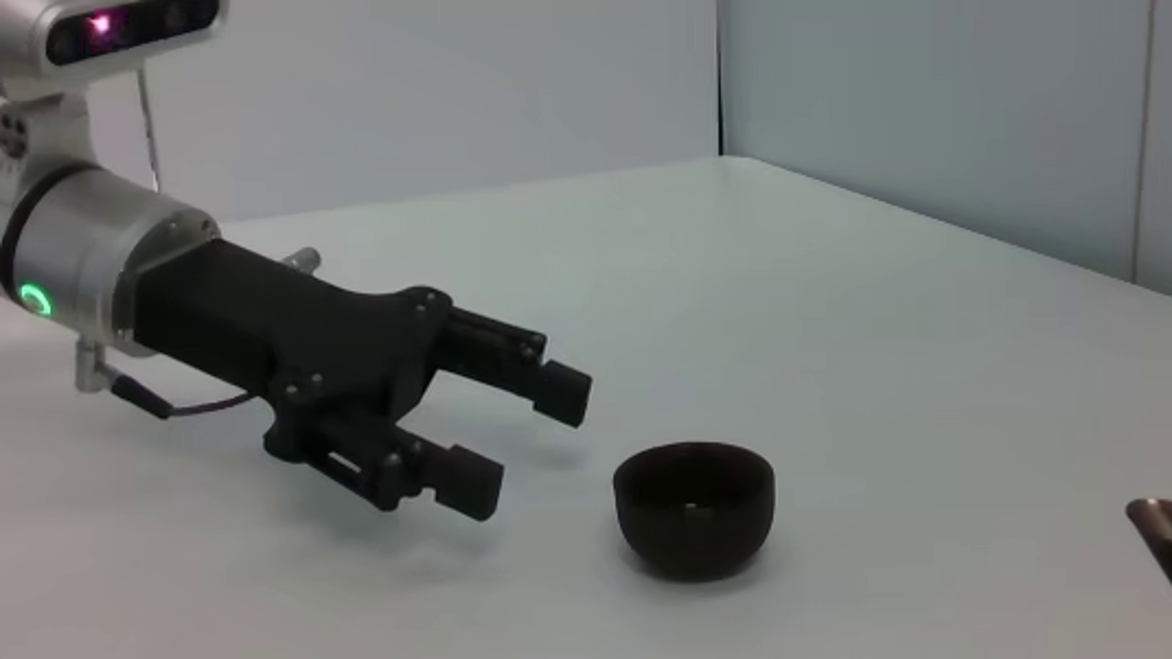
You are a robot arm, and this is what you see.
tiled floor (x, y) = not in this picture
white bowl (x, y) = not in view
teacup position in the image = (693, 504)
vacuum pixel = not found
